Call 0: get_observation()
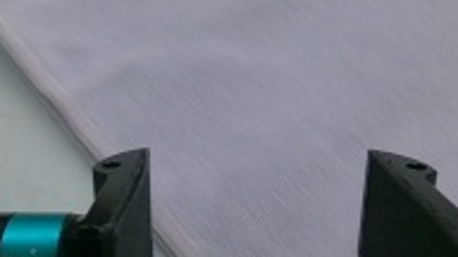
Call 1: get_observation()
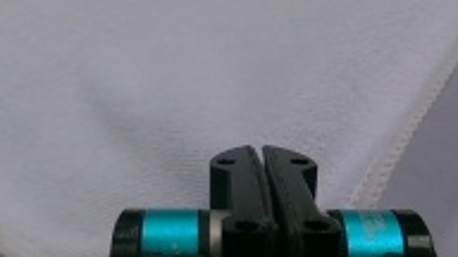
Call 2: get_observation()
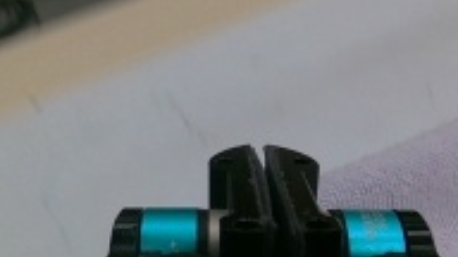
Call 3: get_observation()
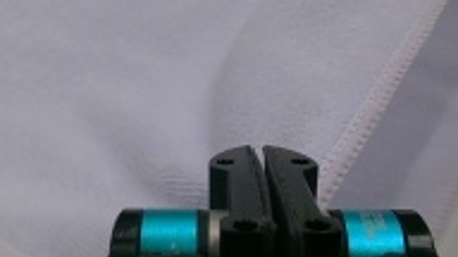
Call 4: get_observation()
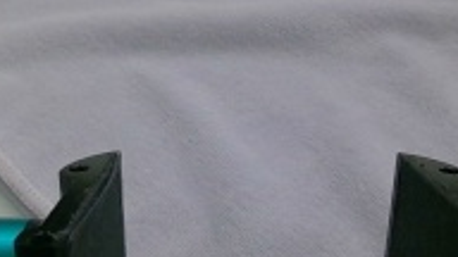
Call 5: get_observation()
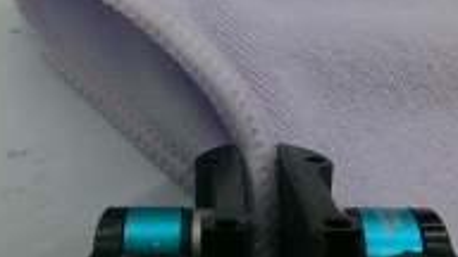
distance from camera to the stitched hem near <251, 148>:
9.1 centimetres
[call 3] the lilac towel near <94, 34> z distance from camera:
22.6 centimetres
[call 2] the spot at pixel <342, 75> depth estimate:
25.4 centimetres
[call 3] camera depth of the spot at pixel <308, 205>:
8.9 centimetres
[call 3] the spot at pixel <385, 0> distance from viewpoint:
22.1 centimetres
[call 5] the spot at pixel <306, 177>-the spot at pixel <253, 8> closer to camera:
the spot at pixel <306, 177>
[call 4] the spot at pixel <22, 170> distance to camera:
20.1 centimetres
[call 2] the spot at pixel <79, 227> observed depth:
20.4 centimetres
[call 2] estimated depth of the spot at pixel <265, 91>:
24.9 centimetres
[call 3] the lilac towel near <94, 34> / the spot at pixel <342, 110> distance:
11.3 centimetres
